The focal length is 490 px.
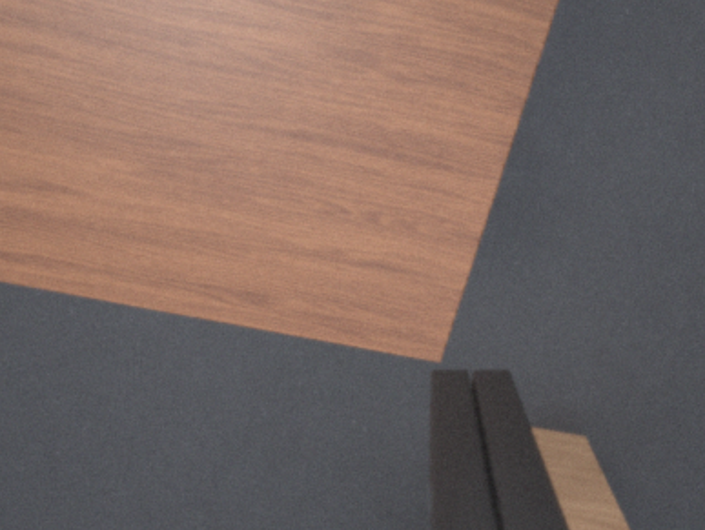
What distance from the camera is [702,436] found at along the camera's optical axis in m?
1.500

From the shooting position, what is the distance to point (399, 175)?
0.407m

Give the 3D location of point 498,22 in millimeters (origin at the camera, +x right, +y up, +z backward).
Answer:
(107, 177, -352)

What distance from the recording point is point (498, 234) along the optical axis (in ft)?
4.123

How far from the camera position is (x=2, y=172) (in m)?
0.433

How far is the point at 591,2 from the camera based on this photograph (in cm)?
101.4

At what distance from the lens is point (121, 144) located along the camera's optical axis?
41.5cm

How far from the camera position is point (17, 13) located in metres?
0.378

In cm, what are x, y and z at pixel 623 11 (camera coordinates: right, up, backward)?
(58.7, 54.7, -101.6)

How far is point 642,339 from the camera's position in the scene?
1.362m

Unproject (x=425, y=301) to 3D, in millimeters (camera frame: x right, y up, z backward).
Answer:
(69, -34, -457)

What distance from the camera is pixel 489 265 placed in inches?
51.04

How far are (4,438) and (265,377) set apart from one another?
0.899m
